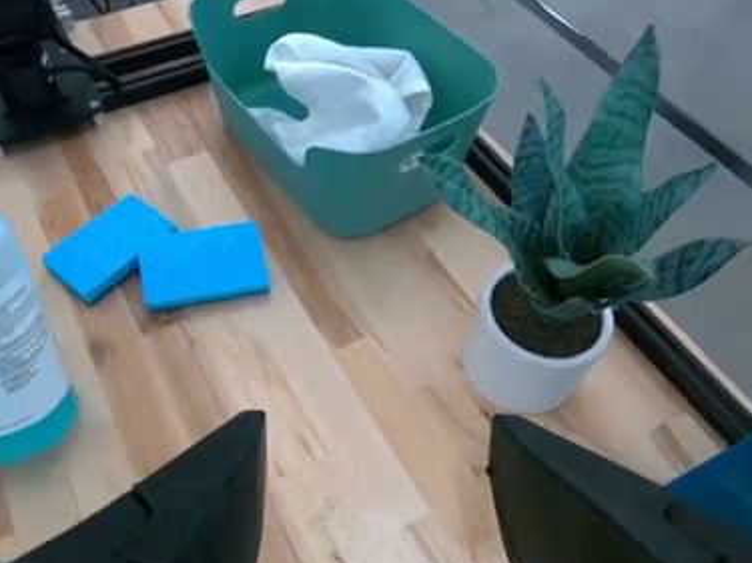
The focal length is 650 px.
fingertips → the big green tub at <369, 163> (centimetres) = 42.0
